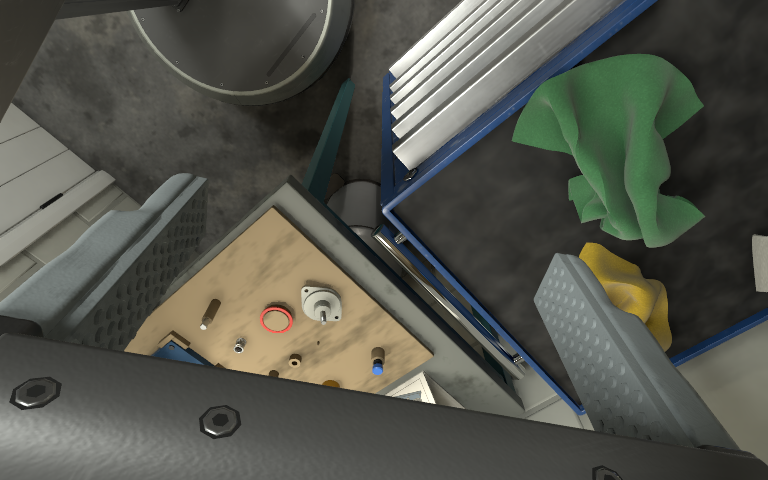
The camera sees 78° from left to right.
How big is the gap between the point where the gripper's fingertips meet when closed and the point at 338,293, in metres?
0.532

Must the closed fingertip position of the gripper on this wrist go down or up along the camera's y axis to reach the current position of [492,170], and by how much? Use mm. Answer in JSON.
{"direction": "up", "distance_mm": 80}

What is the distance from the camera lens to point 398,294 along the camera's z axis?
693 mm

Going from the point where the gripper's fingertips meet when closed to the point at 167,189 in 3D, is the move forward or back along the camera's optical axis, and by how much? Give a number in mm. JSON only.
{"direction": "back", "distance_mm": 25}

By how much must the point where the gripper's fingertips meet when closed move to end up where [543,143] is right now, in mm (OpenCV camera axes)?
(176, -107, 367)

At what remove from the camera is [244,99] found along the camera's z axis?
1217 mm

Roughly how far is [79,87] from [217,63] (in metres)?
0.583

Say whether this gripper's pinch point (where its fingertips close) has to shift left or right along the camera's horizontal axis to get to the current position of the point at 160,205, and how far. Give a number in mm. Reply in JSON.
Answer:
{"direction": "left", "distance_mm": 57}

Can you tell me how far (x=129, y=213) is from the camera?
113mm

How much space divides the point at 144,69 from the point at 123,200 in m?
0.435

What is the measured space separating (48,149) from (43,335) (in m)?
1.698

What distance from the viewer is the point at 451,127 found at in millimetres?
545

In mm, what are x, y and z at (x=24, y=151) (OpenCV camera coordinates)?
(-1039, -256, 1365)

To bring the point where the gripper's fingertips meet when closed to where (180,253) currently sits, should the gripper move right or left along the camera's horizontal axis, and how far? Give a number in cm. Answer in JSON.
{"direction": "left", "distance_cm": 5.5}

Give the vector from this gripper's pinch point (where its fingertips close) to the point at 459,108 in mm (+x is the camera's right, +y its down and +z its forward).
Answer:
(86, -150, 382)

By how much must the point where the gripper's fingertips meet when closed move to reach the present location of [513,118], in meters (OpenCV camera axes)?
(0.140, -0.132, 0.355)

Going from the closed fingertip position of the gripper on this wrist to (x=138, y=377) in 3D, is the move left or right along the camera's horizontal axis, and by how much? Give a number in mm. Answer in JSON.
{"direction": "left", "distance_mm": 30}

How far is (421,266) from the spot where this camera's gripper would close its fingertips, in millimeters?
534

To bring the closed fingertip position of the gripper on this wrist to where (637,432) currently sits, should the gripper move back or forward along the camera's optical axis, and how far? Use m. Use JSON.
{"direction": "back", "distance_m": 0.051}

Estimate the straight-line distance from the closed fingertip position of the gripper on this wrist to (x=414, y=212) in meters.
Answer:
0.413
